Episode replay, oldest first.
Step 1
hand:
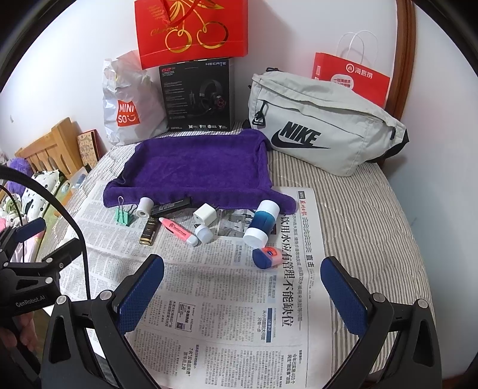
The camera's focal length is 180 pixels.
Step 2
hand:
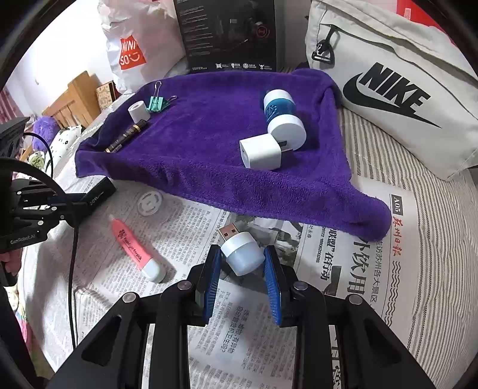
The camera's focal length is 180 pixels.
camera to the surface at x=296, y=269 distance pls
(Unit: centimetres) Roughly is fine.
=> 12 cm
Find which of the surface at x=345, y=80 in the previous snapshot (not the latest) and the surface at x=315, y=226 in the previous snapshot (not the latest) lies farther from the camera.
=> The surface at x=345, y=80 in the previous snapshot (not the latest)
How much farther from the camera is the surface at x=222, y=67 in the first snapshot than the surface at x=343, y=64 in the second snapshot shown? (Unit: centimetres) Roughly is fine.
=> 22 cm
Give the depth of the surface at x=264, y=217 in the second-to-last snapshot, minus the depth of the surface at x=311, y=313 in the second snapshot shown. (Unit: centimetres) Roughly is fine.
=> 22 cm
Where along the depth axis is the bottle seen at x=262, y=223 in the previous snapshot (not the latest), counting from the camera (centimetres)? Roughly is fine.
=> 27 cm
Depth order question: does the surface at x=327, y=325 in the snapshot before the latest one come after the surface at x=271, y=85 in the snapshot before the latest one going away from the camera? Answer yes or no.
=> No
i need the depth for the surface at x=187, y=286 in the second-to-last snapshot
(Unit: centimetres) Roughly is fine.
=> 23 cm
